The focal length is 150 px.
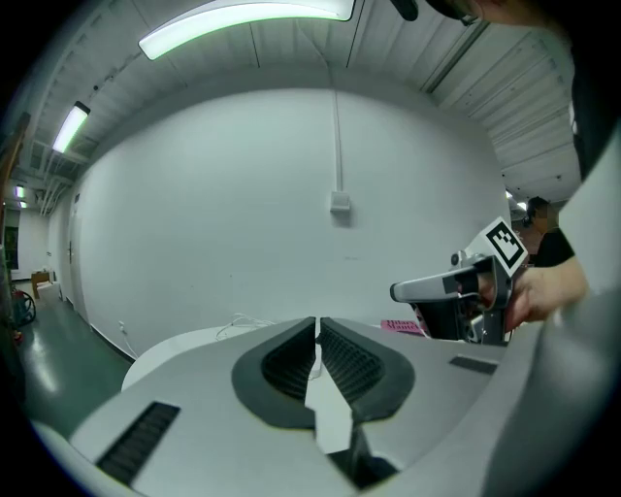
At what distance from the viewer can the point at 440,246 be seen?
0.722m

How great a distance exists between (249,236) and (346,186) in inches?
20.77

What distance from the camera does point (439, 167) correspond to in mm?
735

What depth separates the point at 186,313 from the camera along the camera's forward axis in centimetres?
61.9

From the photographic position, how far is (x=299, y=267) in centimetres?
66.6

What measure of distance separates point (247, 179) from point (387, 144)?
816mm

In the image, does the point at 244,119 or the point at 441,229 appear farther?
the point at 441,229

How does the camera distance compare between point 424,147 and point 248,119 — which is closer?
point 248,119

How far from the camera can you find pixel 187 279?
625 mm

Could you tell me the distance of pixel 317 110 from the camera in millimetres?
683

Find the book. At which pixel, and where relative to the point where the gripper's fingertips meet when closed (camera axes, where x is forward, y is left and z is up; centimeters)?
(404, 325), offset (42.9, -39.9, -29.9)

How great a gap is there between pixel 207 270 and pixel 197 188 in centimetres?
43.8

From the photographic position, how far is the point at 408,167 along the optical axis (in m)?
0.715

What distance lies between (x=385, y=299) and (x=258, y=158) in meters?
0.981

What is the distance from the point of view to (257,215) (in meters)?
0.656

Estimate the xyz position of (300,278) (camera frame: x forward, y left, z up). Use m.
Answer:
(0.666, 0.055, -0.147)

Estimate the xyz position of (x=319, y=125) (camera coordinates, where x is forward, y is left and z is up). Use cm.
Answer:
(68.2, -4.2, 67.7)

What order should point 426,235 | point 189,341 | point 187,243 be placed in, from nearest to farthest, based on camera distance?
point 189,341, point 187,243, point 426,235
